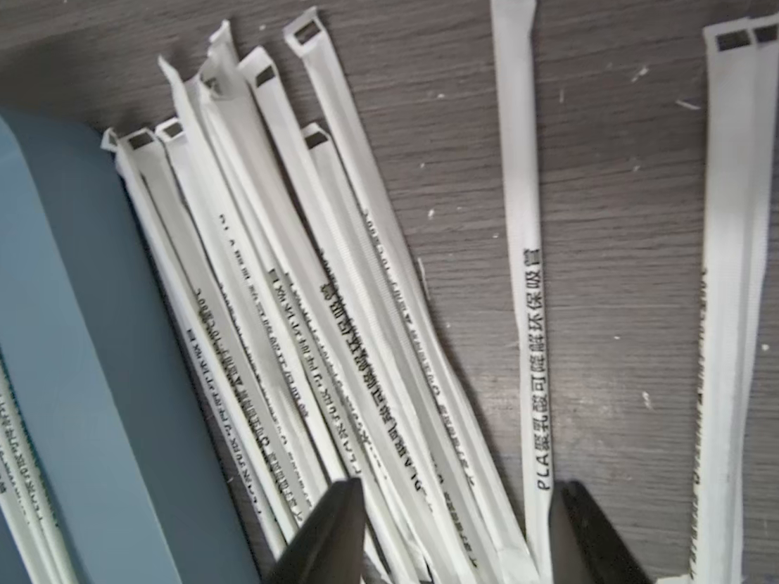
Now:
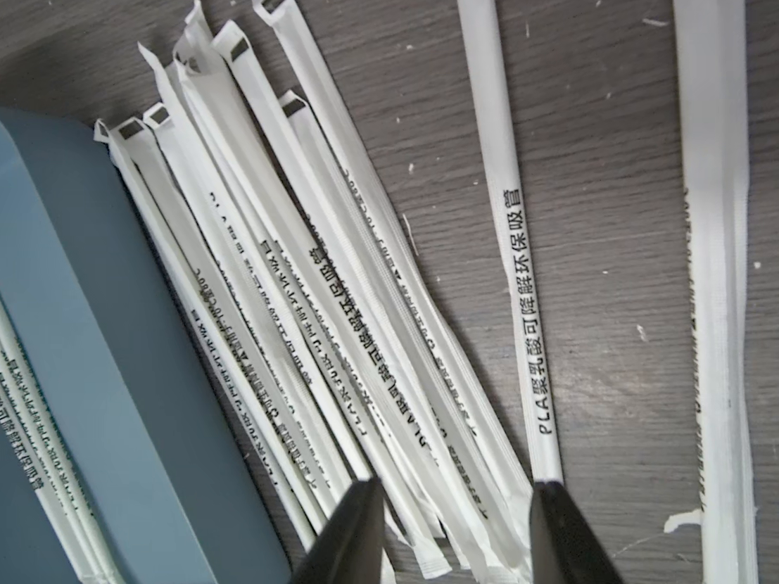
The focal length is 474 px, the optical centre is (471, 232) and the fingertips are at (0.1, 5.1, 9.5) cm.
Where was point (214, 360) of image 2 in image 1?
[207, 382]
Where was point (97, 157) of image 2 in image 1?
[102, 165]
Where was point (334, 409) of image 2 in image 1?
[329, 445]
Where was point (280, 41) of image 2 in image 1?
[308, 72]
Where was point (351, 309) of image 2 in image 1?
[357, 348]
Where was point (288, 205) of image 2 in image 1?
[302, 236]
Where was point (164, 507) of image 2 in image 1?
[138, 525]
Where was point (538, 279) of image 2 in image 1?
[549, 337]
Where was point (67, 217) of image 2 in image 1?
[68, 228]
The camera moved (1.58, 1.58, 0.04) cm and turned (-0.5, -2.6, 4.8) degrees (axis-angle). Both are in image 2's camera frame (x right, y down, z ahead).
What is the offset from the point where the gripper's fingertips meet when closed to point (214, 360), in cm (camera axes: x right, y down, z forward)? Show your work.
Match in image 1: (207, 382)
Lens distortion: small
Corrected for the turn = (207, 382) rotated by (0.5, 2.6, -4.8) degrees = (248, 394)
Parallax in x = 248 - 214 = 34 px
Pixels from centre = 248 - 471 = -223 px
Depth = (focal length × move right - pixels from centre × move ahead) / parallax = (474 × 1.58 - (-223) × 0.04) / 34 = (748.92 - (-8.92)) / 34 = 757.84 / 34 = 22.3 cm
Right of the camera ≈ -12.1 cm
Down from the camera ≈ 5.6 cm
From the fingertips = (right, down, depth) - fingertips = (-12.1, 5.6, 22.3) - (0.1, 5.1, 9.5) = (-12.2, 0.5, 12.8) cm
Would the fingertips close on that exact spot? no
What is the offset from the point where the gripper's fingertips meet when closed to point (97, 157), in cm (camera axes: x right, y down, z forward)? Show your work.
Match in image 1: (102, 165)
Lens distortion: small
Corrected for the turn = (102, 165) rotated by (0.5, 2.6, -4.8) degrees = (131, 192)
Parallax in y = 192 - 157 = 35 px
Pixels from centre = 192 - 232 = -40 px
Depth = (focal length × move down - pixels from centre × move ahead) / parallax = (474 × 1.58 - (-40) × 0.04) / 35 = (748.92 - (-1.6)) / 35 = 750.52 / 35 = 21.4 cm
Right of the camera ≈ -16.9 cm
Down from the camera ≈ -3.1 cm
From the fingertips = (right, down, depth) - fingertips = (-16.9, -3.1, 21.4) - (0.1, 5.1, 9.5) = (-17.0, -8.2, 11.9) cm
Would the fingertips close on that exact spot? no
